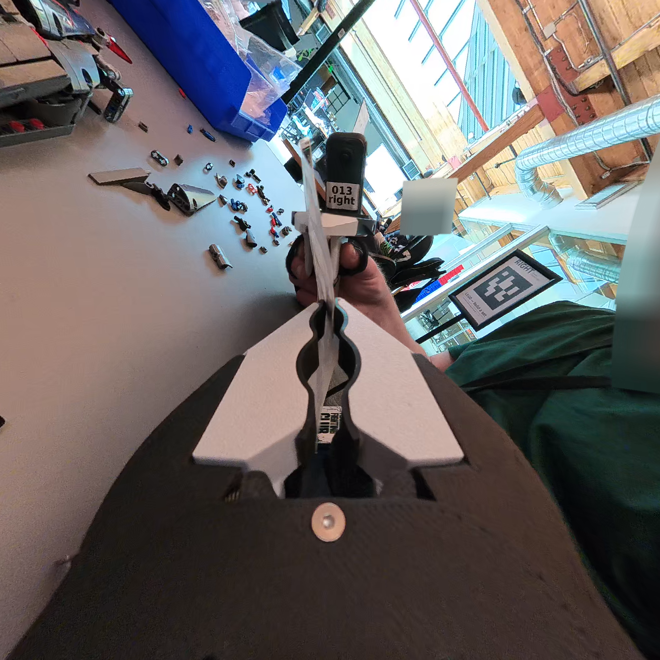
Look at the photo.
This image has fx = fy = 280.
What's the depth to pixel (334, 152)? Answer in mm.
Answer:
Its depth is about 306 millimetres.
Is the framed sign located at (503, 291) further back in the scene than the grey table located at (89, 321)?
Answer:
yes
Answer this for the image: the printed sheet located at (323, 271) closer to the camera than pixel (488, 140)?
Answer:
yes
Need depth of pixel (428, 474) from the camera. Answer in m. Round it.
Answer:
0.06 metres.
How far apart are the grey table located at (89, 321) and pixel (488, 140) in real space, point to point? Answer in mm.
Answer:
Approximately 5767 millimetres.
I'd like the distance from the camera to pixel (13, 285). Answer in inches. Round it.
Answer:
The depth is 5 inches.
